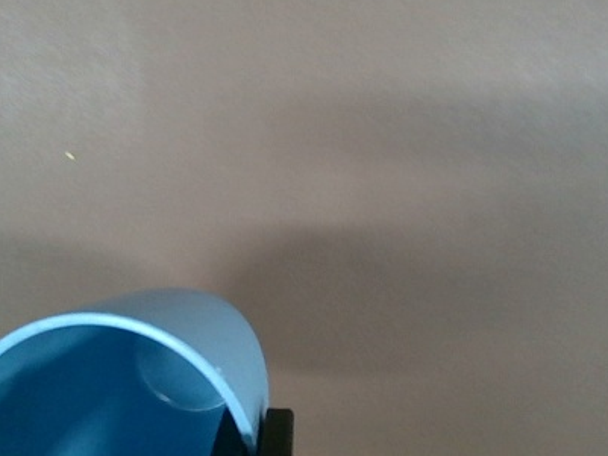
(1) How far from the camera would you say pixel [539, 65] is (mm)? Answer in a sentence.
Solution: I'd estimate 292 mm.
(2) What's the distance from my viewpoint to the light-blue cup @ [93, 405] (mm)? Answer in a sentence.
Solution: It's roughly 207 mm from the lens.
